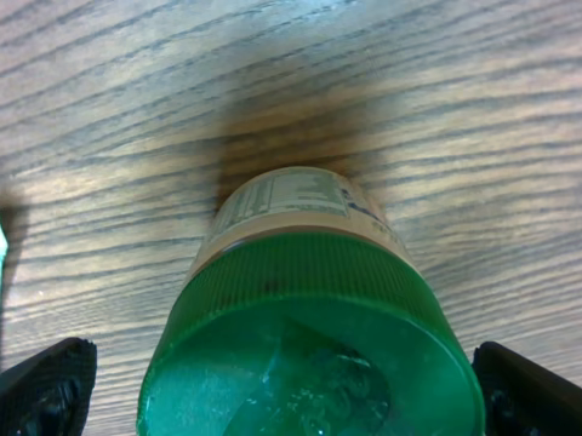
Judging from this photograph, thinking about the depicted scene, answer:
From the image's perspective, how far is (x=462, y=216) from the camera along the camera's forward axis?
5.82 inches

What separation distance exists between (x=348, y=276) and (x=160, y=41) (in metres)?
0.101

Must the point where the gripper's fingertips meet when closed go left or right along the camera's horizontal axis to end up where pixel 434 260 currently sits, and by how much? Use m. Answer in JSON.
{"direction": "right", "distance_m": 0.058}

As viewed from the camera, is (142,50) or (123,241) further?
(123,241)

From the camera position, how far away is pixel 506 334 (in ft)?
0.548

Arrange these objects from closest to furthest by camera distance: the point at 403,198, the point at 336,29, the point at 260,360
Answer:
the point at 260,360, the point at 336,29, the point at 403,198

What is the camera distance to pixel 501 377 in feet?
0.272

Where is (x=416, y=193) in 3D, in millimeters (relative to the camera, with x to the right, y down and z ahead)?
(46, -9, 145)

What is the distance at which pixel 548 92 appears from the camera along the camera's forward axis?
132mm

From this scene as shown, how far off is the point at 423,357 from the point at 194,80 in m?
0.108

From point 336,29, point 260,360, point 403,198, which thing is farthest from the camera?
point 403,198

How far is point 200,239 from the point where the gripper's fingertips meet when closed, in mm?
70

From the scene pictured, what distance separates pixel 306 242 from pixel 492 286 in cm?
11.2

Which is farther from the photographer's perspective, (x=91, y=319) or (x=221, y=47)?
(x=91, y=319)

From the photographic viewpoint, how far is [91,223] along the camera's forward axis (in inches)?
5.84

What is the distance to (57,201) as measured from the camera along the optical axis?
0.145m

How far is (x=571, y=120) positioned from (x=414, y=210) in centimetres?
6.1

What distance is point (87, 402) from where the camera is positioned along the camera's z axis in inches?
3.66

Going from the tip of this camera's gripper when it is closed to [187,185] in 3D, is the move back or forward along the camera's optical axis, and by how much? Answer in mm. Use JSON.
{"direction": "forward", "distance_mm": 48}

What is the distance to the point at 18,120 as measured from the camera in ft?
0.440

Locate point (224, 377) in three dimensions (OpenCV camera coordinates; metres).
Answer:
(-0.012, 0.028, 0.069)

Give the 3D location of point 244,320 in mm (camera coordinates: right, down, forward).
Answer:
(-8, 17, 66)

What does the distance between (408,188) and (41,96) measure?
0.131m

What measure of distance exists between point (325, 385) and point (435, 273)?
0.333 ft

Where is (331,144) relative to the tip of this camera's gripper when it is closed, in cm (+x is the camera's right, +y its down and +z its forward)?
(1.6, -6.0, 4.3)

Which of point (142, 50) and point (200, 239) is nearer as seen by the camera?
point (142, 50)

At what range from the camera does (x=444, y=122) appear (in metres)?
0.136
